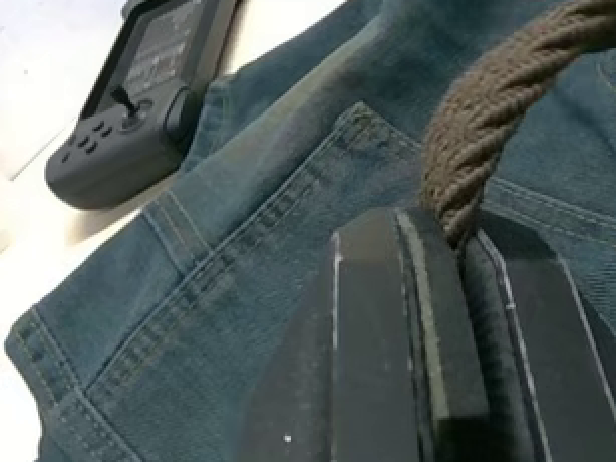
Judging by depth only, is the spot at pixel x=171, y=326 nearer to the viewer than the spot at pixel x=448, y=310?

no

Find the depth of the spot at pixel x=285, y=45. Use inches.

About 15 inches from the camera.

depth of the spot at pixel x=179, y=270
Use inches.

Approximately 11 inches.

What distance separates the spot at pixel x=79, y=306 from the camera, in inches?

Roughly 12 inches.

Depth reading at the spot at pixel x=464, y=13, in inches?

11 inches, roughly.

